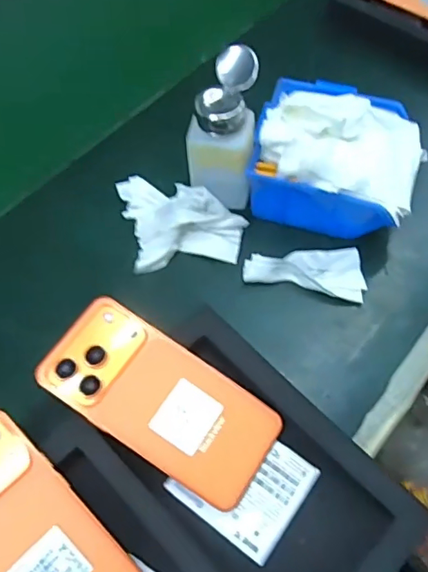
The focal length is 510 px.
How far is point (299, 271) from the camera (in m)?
0.43
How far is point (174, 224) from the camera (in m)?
0.45
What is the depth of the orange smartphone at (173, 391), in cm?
35.7
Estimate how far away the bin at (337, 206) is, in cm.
44.7
